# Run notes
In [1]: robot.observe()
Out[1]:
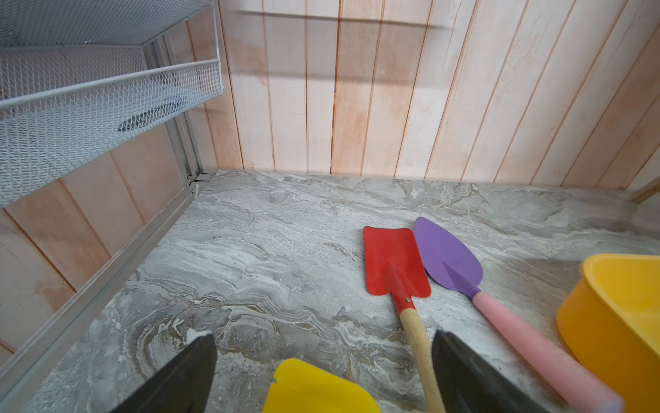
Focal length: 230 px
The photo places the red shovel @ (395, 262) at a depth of 26.5 cm.
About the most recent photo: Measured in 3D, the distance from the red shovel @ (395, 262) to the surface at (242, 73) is 36.7 cm.
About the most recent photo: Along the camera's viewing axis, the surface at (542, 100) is 41.1 cm out.
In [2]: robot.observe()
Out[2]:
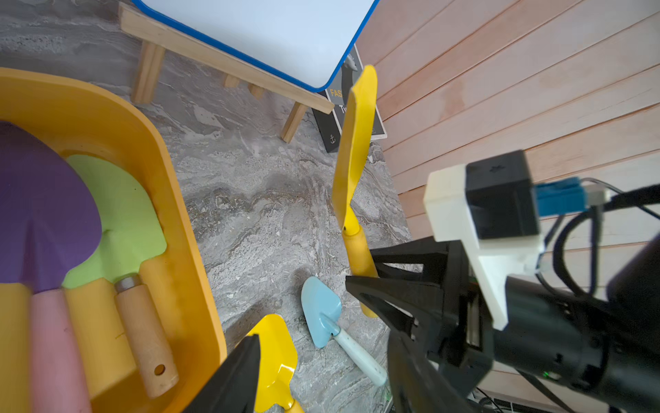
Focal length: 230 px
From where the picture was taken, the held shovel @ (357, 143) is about 14.4 cm away.
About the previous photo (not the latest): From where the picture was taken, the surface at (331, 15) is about 34.9 cm away.
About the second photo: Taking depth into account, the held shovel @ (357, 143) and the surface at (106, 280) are 22.2 cm apart.
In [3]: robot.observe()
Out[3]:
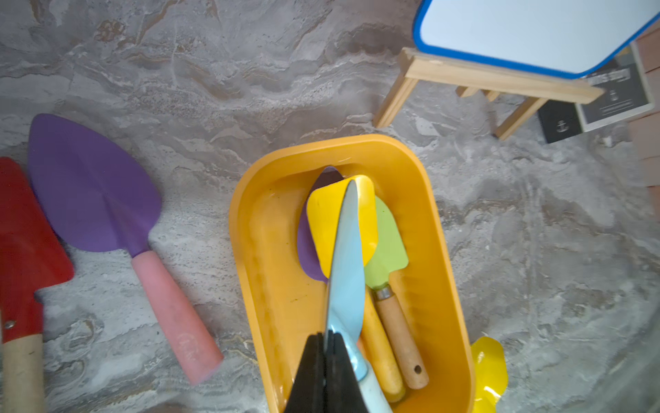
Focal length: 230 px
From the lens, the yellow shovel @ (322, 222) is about 19.4 cm away.
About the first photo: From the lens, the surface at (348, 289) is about 24.7 cm away.
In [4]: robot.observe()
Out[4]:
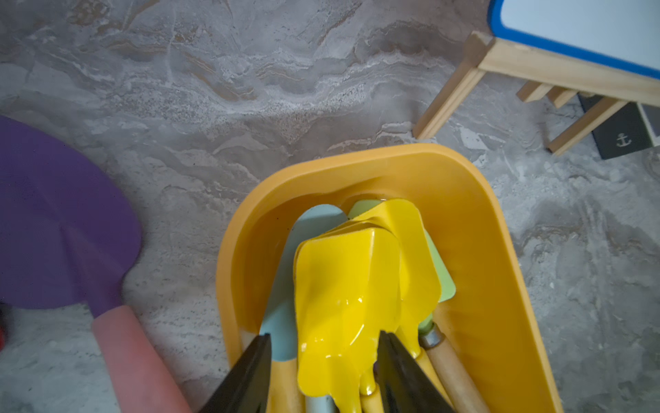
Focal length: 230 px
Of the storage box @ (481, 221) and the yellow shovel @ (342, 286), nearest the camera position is the yellow shovel.
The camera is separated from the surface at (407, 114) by 21.3 cm.
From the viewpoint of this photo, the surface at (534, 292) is 22.6 cm away.
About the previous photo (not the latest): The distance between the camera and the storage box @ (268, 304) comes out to 20.9 cm.
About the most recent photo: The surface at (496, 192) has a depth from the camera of 23.0 cm.
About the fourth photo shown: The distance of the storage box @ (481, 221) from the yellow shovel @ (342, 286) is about 10.7 cm.
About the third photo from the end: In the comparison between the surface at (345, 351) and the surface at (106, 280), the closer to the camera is the surface at (106, 280).
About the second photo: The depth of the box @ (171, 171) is 18.2 cm.
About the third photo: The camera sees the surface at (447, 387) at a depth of 20.5 cm.
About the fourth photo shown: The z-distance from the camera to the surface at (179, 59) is 16.4 cm.
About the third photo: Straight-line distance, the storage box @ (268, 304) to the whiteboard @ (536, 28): 30.3 cm.
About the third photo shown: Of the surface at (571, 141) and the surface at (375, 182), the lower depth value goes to the surface at (375, 182).
